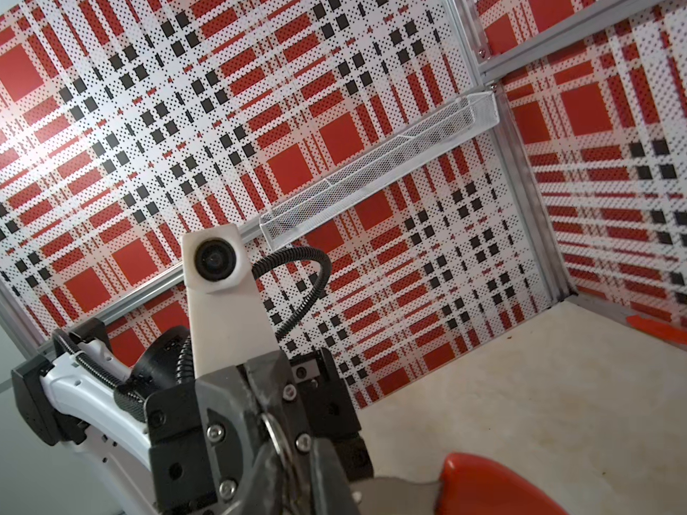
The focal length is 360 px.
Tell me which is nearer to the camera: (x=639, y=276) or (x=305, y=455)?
(x=305, y=455)

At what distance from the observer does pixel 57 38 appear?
58.9cm

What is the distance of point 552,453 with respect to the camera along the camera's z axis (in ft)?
1.704

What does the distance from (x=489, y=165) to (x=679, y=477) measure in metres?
0.534

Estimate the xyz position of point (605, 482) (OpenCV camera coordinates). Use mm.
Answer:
(306, 253, 464)

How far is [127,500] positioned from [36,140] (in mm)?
624

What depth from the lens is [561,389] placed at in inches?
23.81

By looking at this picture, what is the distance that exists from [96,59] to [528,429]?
92.8cm

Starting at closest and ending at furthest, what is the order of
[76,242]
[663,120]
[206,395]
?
[206,395]
[663,120]
[76,242]

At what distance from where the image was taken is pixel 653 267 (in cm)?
64.3

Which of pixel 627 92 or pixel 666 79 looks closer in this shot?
pixel 666 79

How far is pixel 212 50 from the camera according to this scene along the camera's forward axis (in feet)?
2.111

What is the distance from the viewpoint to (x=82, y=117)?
619mm

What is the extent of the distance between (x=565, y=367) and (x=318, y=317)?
443 millimetres

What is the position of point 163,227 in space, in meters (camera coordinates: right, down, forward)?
(-0.367, -0.057, 0.681)

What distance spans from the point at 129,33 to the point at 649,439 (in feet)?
3.189

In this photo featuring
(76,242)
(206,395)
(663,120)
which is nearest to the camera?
(206,395)

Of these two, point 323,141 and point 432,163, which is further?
point 432,163

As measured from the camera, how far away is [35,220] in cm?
63.2

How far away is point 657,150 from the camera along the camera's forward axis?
0.542 metres

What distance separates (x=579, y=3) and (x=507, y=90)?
0.194m

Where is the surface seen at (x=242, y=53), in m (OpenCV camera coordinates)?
(-0.192, -0.355, 0.654)

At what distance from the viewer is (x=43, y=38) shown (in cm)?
58.5
